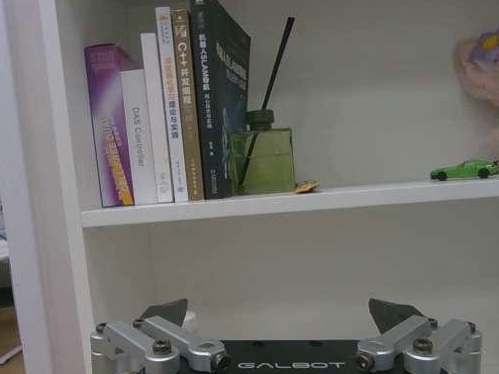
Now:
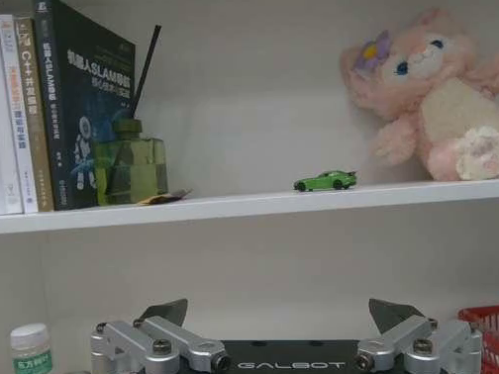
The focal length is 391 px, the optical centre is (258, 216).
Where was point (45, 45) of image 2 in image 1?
[200, 36]
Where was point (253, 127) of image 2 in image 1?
[365, 119]
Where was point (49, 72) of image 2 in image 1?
[203, 63]
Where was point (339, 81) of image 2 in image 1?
[451, 73]
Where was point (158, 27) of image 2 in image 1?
[292, 19]
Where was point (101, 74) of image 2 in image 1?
[230, 66]
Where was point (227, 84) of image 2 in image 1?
[339, 76]
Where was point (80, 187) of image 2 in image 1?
[226, 176]
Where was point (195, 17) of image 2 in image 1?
[309, 10]
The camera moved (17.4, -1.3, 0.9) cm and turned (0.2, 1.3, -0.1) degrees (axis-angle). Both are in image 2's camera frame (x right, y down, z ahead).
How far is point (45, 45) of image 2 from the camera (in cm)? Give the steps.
In image 1: (200, 36)
Lens distortion: small
With the camera's turn undone = (200, 36) rotated by (-0.2, -1.3, 0.1) degrees = (191, 37)
Shift in x = 191 − 45 = 146 px
Pixels from centre = 191 − 258 = -67 px
Depth = (focal length × move right − pixels from centre × move ahead) ÷ shift = (391 × 17.4 − (-67) × 0.9) ÷ 146 = (6803.4 − (-60.3)) ÷ 146 = 6863.7 ÷ 146 = 47.0 cm
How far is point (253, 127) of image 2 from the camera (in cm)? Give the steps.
In image 1: (365, 119)
Lens distortion: small
With the camera's turn undone = (365, 119) rotated by (-0.2, -1.3, 0.1) degrees = (356, 121)
Shift in x = 356 − 253 = 103 px
Pixels from centre = 356 − 258 = 98 px
Depth = (focal length × move right − pixels from centre × move ahead) ÷ shift = (391 × 17.4 − 98 × 0.9) ÷ 103 = (6803.4 − 88.2) ÷ 103 = 6715.2 ÷ 103 = 65.2 cm
